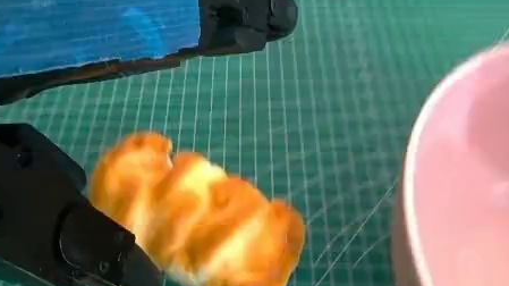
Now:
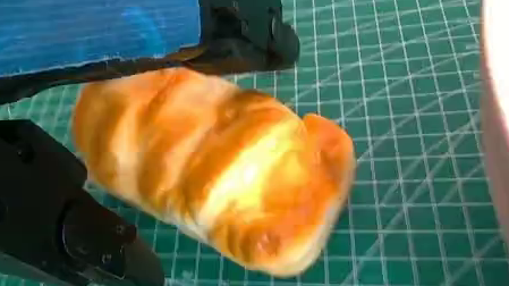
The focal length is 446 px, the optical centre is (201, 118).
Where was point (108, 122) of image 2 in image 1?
[128, 194]
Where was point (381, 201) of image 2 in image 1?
[314, 263]
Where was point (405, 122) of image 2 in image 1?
[332, 203]
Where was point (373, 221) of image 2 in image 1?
[309, 278]
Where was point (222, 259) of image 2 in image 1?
out of view
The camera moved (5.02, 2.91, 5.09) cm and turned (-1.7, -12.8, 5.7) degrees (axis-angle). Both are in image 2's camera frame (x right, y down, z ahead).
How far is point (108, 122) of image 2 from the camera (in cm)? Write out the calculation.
In image 1: (128, 194)
Lens distortion: small
Without the rotation = (128, 194) rotated by (1.7, 12.8, -5.7) degrees = (235, 182)
Disparity in x = 235 − 108 = 127 px
Pixels from centre = 235 − 201 = 34 px
Depth = (focal length × move right − pixels from centre × move ahead) / disparity = (446 × 5.02 − 34 × 5.09) / 127 = (2238.92 − 173.06) / 127 = 2065.86 / 127 = 16.3 cm
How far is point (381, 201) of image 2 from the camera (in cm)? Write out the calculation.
In image 1: (314, 263)
Lens distortion: small
Without the rotation = (314, 263) rotated by (1.7, 12.8, -5.7) degrees = (442, 243)
Disparity in x = 442 − 381 = 61 px
Pixels from centre = 442 − 201 = 241 px
Depth = (focal length × move right − pixels from centre × move ahead) / disparity = (446 × 5.02 − 241 × 5.09) / 61 = (2238.92 − 1226.69) / 61 = 1012.23 / 61 = 16.6 cm
